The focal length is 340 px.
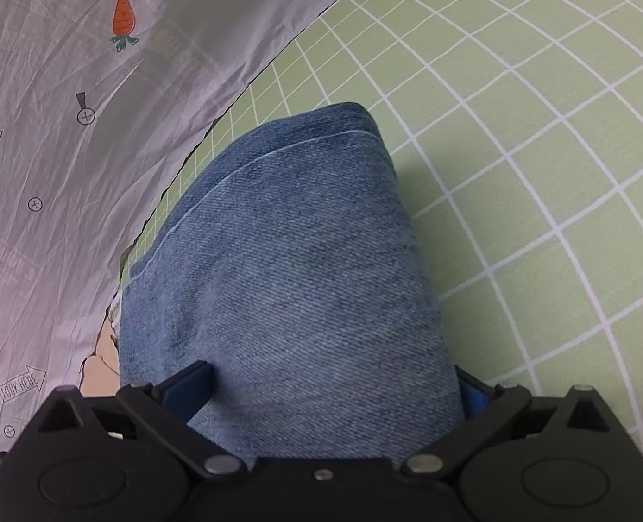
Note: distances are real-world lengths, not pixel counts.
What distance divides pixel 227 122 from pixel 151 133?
0.128 meters

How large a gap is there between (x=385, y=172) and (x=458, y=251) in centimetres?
6.1

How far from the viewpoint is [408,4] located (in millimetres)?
219

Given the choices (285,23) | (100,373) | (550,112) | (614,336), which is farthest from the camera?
(100,373)

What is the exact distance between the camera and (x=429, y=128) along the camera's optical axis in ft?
0.592

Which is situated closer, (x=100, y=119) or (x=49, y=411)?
(x=49, y=411)

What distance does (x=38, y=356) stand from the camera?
1.671ft

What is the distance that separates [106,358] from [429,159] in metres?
0.553

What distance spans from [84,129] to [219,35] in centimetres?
21.6

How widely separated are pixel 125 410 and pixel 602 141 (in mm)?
205

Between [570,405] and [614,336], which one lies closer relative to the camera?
[570,405]

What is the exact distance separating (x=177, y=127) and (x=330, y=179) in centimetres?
37.8

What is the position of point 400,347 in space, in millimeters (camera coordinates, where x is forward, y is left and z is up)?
(93, -22, -24)

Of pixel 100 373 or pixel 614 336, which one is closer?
pixel 614 336

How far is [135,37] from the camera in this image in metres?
0.282

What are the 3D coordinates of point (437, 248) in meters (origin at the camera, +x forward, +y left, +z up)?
(0.162, -0.056, 0.006)

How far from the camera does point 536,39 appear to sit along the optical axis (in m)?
0.141

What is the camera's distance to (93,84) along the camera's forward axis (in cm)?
31.1

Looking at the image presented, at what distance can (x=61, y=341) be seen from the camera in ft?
1.730

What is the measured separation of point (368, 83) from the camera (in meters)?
0.225

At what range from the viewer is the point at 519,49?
0.149 meters

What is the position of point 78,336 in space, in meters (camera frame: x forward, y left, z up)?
(0.529, 0.465, -0.138)

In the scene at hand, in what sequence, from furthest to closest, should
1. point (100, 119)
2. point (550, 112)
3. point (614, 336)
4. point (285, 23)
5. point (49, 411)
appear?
point (100, 119) > point (285, 23) > point (550, 112) > point (614, 336) > point (49, 411)
